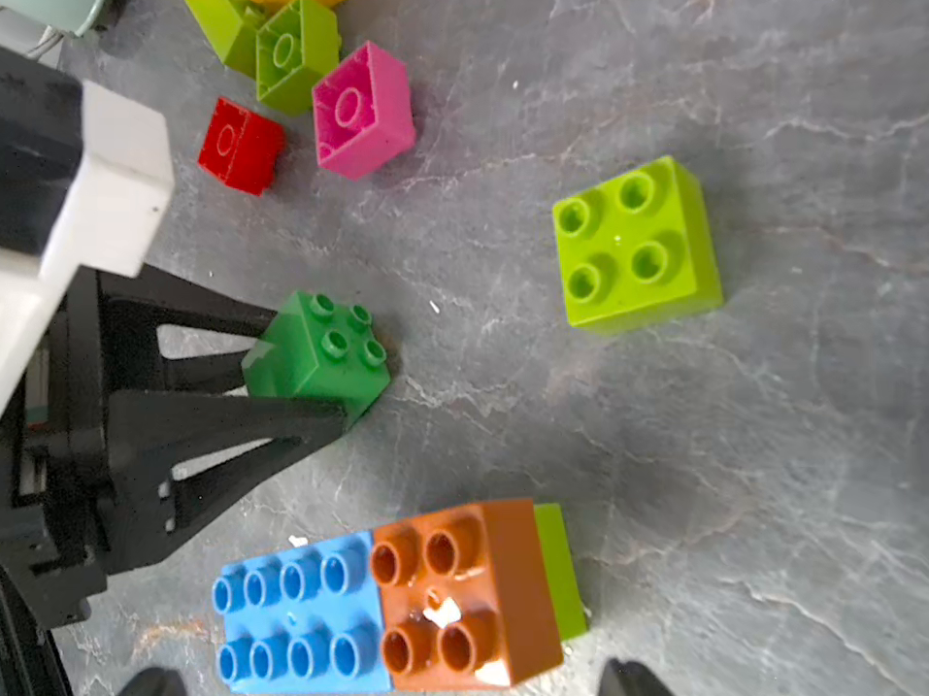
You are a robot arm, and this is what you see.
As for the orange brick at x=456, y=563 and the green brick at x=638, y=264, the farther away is the green brick.
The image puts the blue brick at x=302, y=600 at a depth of 15.8 centimetres.
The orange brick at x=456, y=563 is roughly 3.6 centimetres across.
